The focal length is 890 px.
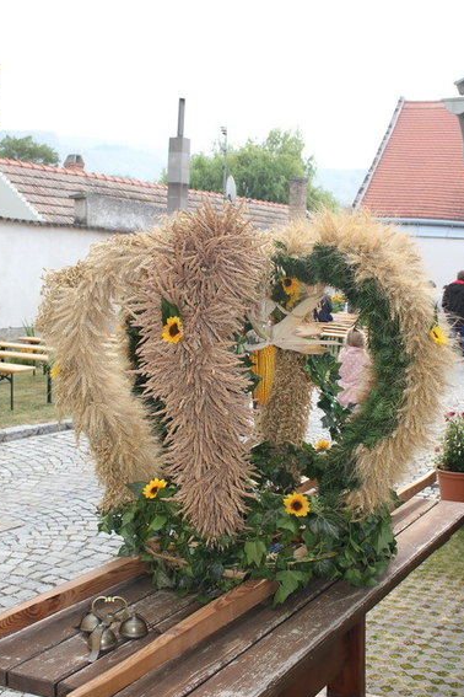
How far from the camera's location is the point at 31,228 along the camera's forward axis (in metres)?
17.0

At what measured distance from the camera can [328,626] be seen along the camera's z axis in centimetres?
271

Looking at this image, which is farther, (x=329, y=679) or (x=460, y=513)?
(x=460, y=513)

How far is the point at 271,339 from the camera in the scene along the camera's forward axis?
11.0 ft

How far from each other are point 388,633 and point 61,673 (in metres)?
2.72

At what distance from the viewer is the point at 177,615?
2.77 meters

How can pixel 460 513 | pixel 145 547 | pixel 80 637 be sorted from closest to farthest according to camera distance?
pixel 80 637, pixel 145 547, pixel 460 513

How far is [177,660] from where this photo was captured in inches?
95.8

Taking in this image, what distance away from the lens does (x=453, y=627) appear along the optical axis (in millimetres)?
4759

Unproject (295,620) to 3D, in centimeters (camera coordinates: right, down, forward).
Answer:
(20, 84, 275)

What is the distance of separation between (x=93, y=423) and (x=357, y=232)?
1.11 metres

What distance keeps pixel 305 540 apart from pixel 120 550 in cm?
64

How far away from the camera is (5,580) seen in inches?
206

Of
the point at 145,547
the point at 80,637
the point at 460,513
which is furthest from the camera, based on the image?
the point at 460,513

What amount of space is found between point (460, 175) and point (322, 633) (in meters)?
24.3

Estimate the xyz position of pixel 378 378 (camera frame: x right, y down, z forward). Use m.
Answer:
(0.51, 0.10, 3.11)

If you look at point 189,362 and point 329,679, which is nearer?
point 189,362

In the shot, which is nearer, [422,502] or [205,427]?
[205,427]

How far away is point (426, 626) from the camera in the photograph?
4776 millimetres

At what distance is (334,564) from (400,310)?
910 mm

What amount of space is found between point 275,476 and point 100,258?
1119mm

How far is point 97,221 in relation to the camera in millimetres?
18087

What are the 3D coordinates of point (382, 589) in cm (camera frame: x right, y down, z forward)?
(52, 83, 306)
